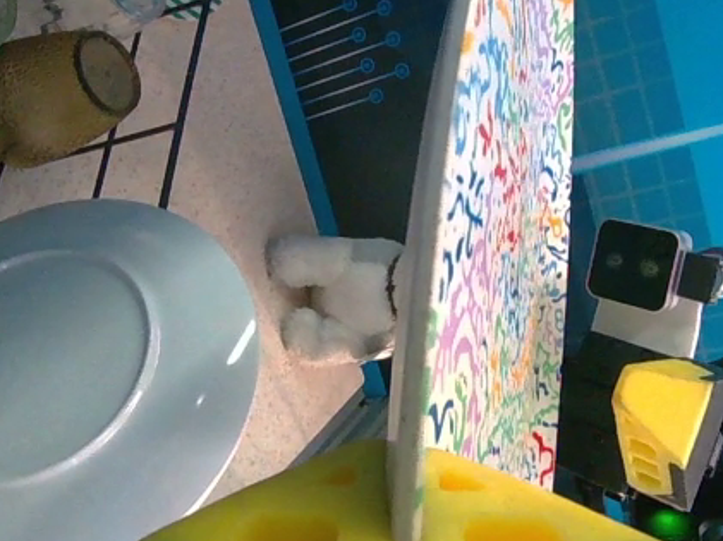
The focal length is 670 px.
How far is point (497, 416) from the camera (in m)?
0.155
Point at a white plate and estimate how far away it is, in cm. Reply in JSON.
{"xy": [72, 378], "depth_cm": 29.1}
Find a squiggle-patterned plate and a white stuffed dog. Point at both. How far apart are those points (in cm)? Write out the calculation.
Squiggle-patterned plate: at (481, 323), depth ≈ 13.5 cm
White stuffed dog: at (351, 279), depth ≈ 64.8 cm
Difference across the image ≈ 6.2 cm
Depth difference = 64.8 - 13.5 = 51.3 cm
Total distance = √(difference across the image² + depth difference²) = √(6.2² + 51.3²) = 51.7 cm
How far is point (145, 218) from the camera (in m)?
0.350
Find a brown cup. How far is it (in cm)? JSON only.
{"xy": [42, 98], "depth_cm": 36.0}
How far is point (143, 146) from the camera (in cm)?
54.0
